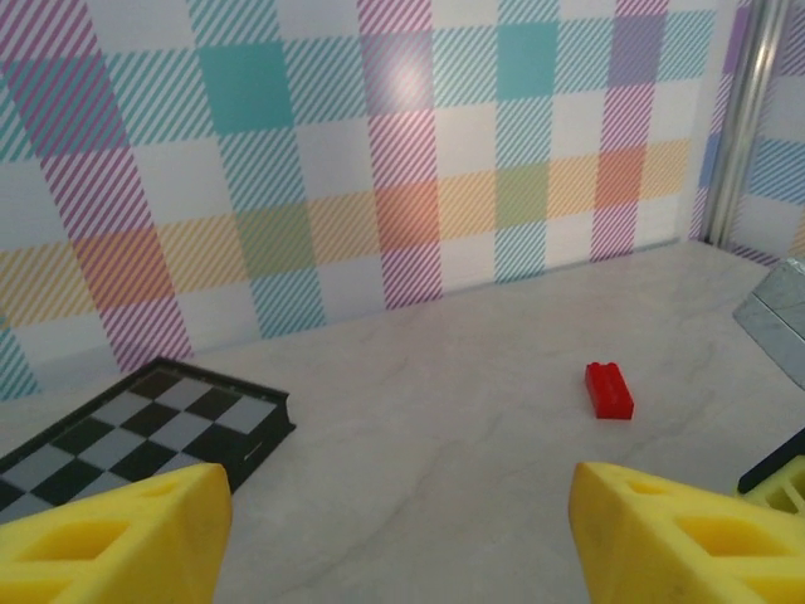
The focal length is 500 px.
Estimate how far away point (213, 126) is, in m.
0.538
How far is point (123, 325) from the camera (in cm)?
58.6
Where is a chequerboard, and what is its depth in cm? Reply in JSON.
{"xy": [174, 415], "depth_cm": 45.0}
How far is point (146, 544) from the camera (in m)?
0.065
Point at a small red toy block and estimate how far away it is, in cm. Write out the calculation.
Position in the image: (613, 403)
Edge pixels: (591, 397), (626, 386)
Size in the image = √((626 − 591)² + (397 − 386)²) = 37 px
Physical size ≈ 3.5 cm
Distance = focal length × physical size / size in the image = 500 × 3.5 / 37 = 47.3 cm
